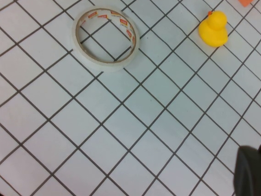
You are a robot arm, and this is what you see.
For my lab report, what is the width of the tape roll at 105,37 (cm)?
9.2 centimetres
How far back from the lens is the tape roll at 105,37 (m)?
0.387 metres
